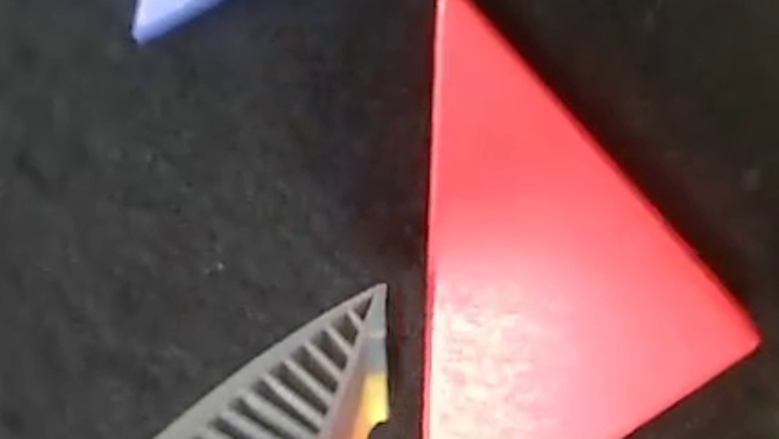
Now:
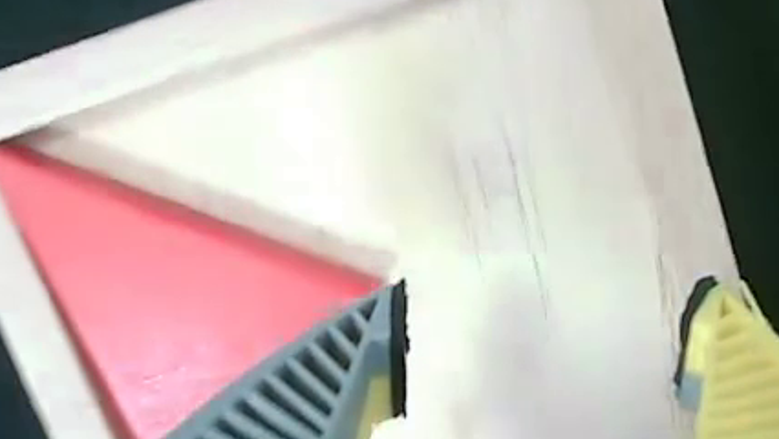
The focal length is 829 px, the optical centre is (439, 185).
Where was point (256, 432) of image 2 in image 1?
on the gripper
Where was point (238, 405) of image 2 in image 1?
on the gripper
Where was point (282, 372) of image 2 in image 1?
on the gripper
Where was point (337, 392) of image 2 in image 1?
on the gripper
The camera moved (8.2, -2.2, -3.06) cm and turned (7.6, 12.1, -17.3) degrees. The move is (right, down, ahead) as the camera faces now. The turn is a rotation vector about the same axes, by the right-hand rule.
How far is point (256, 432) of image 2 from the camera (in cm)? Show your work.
In image 1: it moves with the camera, so can't triangulate
Depth by eye ≈ 9.3 cm
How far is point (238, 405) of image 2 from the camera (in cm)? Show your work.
In image 1: it moves with the camera, so can't triangulate
Depth by eye ≈ 9.8 cm
